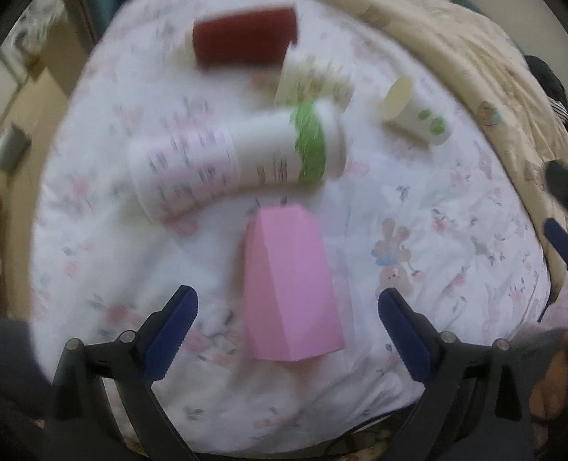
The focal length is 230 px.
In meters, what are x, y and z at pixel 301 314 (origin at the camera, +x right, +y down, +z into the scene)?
(0.010, 0.048, 0.123)

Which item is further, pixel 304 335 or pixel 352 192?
pixel 352 192

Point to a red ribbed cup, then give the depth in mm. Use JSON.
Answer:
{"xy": [245, 36], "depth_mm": 174}

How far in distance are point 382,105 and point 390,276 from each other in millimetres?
216

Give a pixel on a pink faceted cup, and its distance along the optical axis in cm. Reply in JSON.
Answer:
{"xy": [290, 288], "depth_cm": 13.0}

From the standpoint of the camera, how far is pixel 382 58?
10.77 inches

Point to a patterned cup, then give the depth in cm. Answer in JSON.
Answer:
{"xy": [312, 82], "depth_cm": 17.3}

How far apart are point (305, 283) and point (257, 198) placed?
92 millimetres

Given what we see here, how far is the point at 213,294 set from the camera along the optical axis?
0.166m

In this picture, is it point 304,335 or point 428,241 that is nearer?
point 304,335

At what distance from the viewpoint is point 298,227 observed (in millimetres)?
148

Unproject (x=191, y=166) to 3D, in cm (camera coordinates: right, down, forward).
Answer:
(-5.9, -4.1, 13.2)

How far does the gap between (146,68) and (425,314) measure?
1.431 feet

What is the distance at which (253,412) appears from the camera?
136mm

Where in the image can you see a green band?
(310, 143)

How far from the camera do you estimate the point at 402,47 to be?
28.1 centimetres

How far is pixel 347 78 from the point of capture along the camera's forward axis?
0.176 m

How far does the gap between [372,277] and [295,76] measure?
0.193m

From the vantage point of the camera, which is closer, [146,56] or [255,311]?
[255,311]

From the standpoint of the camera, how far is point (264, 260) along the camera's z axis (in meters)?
0.138

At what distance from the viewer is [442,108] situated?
0.255 meters
